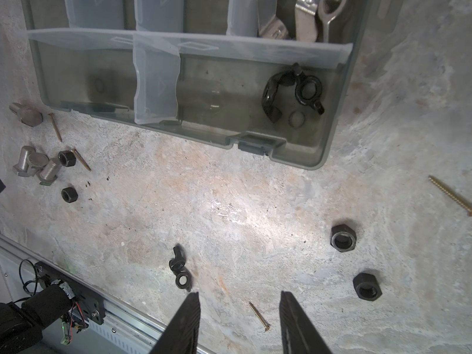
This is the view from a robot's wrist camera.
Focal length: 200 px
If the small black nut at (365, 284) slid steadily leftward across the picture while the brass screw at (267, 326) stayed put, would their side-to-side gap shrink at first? yes
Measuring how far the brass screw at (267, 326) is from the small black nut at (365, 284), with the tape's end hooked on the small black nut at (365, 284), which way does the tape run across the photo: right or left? left
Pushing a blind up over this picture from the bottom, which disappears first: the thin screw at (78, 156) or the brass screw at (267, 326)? the brass screw
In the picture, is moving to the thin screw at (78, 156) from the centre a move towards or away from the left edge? towards
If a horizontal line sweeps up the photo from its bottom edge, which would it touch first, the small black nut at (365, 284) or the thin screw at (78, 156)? the small black nut
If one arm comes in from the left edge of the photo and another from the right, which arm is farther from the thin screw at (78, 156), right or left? right
